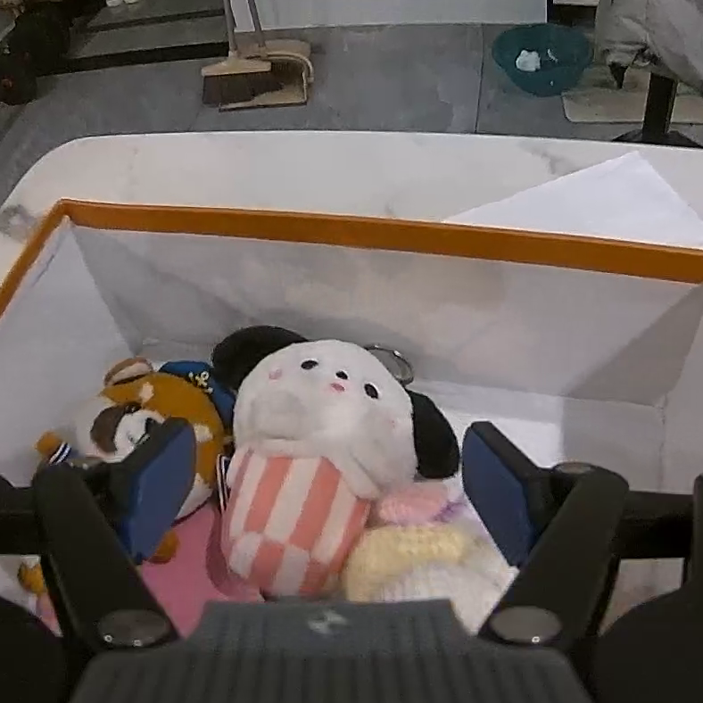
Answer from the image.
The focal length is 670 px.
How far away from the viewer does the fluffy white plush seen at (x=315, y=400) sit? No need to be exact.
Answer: I'd say 26 centimeters.
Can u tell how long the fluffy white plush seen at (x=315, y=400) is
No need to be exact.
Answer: About 8 centimeters, I think.
